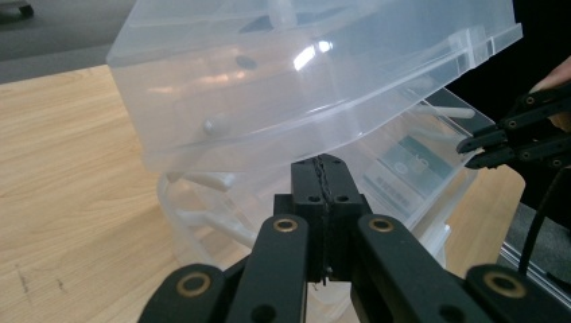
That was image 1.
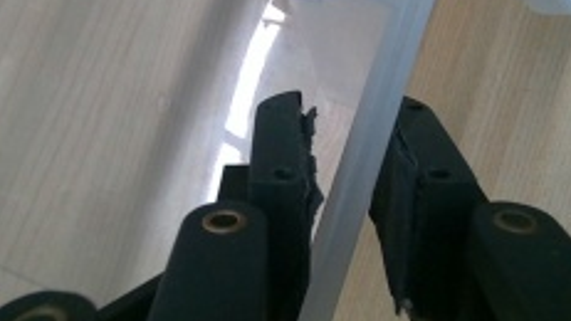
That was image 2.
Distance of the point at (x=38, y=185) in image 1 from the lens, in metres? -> 0.31m.
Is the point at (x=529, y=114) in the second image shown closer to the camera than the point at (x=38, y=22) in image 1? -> Yes.
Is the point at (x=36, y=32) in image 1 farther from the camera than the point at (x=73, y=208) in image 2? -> Yes.
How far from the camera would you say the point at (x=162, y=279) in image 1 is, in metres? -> 0.27m.
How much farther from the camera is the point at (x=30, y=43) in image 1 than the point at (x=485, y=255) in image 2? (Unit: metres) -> 1.30m.
